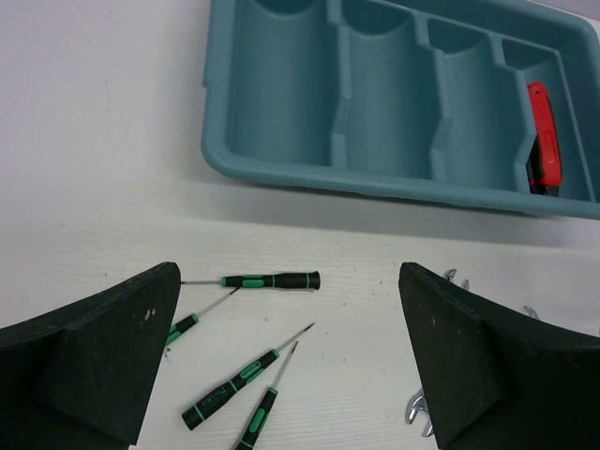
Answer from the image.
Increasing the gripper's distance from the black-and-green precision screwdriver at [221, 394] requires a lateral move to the right.
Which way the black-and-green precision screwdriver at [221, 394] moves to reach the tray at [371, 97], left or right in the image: right.
